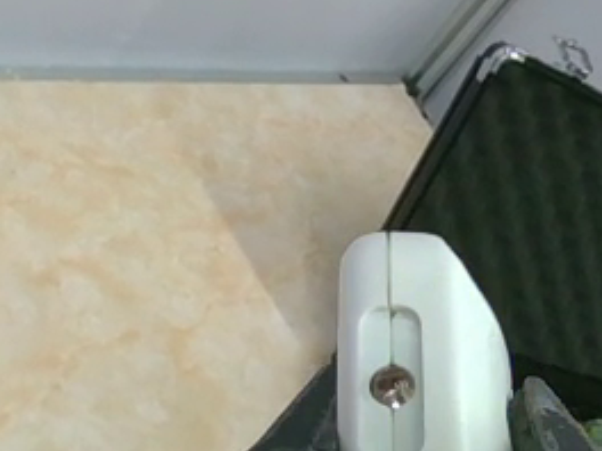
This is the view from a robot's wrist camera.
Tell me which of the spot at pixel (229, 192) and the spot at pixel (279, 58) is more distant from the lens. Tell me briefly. Probably the spot at pixel (279, 58).
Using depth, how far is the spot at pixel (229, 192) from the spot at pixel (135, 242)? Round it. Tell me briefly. roughly 4 inches
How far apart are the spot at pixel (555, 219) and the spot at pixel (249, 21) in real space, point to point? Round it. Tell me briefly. Just about 12 inches.
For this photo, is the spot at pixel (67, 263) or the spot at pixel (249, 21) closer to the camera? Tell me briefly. Looks like the spot at pixel (67, 263).
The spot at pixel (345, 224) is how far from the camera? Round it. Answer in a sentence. That's 31 inches.
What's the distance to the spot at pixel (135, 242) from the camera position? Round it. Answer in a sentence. I'd estimate 26 inches.
